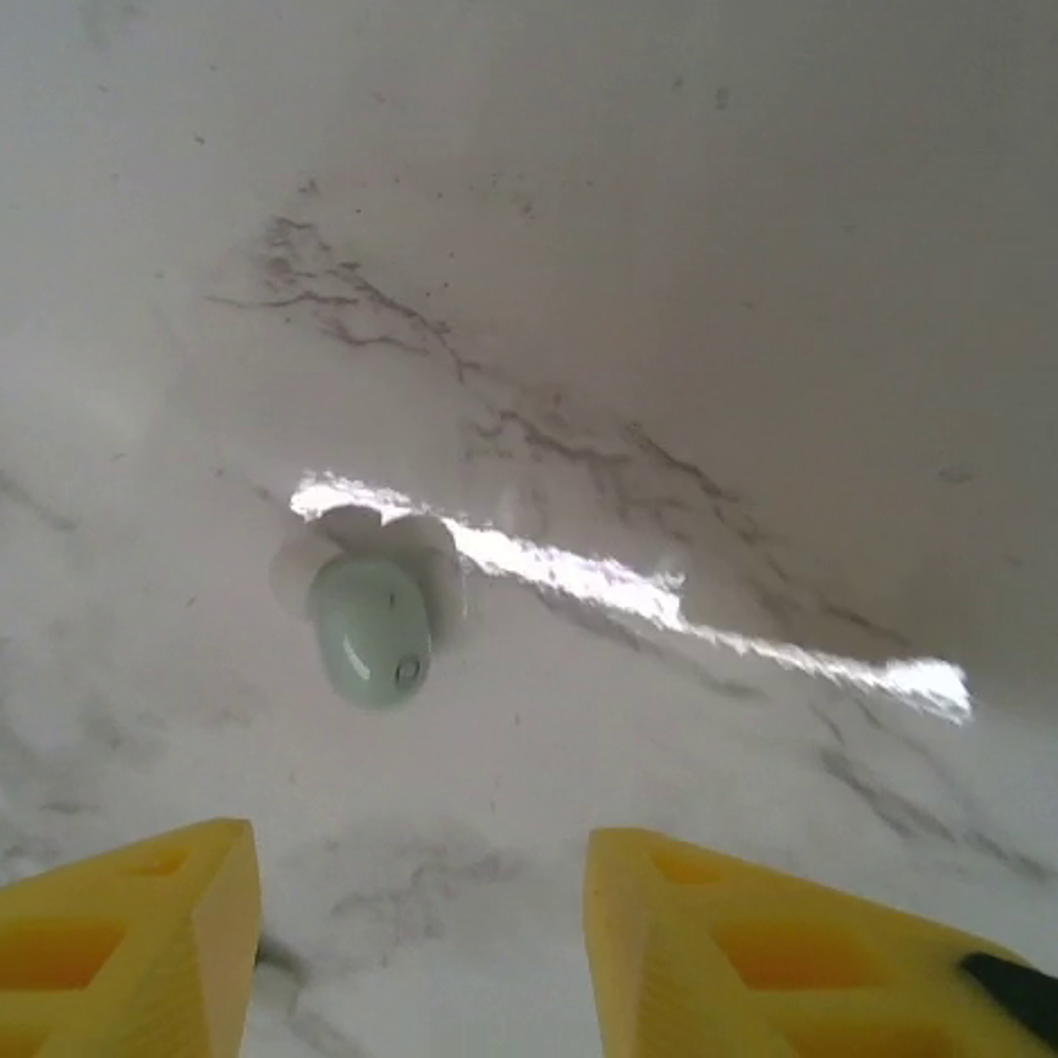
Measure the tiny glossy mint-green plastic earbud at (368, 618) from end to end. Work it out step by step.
Real size ≈ 2.1 cm
Edge pixels: (350, 556), (395, 705)
Size in the image = √((395 - 350)² + (705 - 556)²) = 156 px
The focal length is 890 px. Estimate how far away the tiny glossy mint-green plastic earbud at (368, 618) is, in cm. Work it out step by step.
Distance from the camera = focal length × real size / size in the image = 890 × 2.1 / 156 = 12.0 cm
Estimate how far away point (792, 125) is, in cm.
8.6
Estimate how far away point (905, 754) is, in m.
0.107
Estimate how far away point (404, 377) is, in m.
0.114
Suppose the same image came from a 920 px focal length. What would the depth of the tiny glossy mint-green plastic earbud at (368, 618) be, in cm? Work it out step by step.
Distance from the camera = focal length × real size / size in the image = 920 × 2.1 / 156 = 12.4 cm
